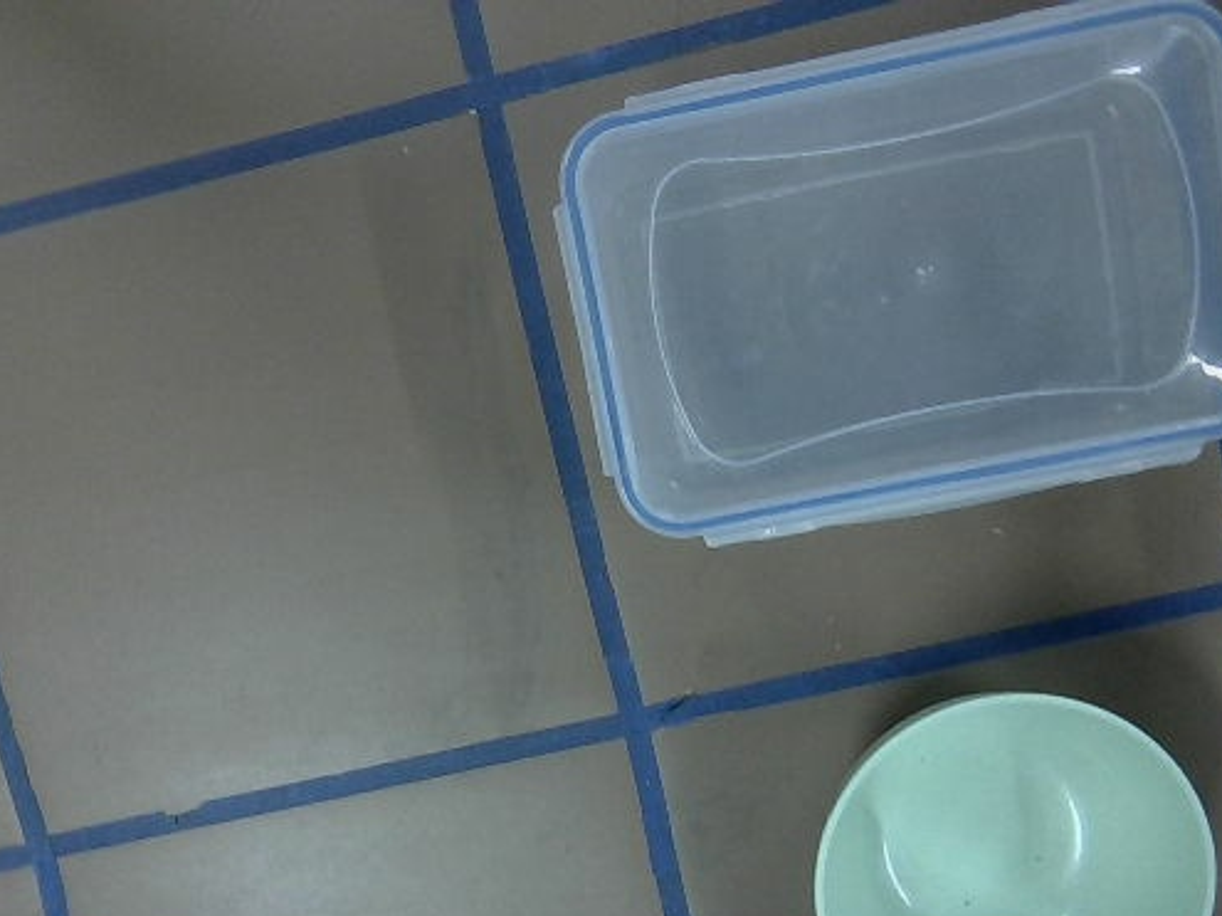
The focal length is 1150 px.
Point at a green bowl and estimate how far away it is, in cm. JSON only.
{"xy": [1015, 845], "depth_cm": 44.3}
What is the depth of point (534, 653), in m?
0.443
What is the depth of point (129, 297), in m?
0.430
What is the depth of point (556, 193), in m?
0.418
